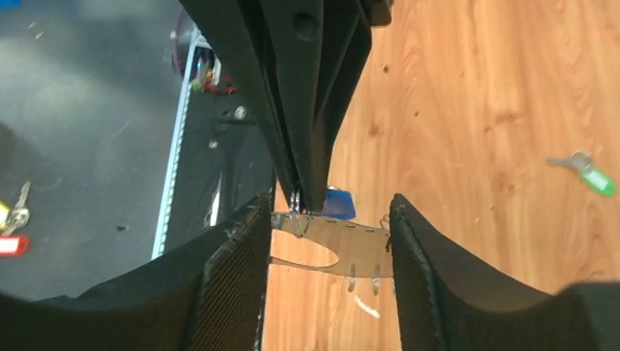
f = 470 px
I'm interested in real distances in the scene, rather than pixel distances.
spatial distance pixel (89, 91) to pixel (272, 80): 546 mm
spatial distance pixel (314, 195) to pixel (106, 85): 531 mm
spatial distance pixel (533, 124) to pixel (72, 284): 574 mm
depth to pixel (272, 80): 156 mm
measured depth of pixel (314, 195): 182 mm
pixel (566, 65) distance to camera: 584 mm
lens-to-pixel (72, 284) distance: 550 mm
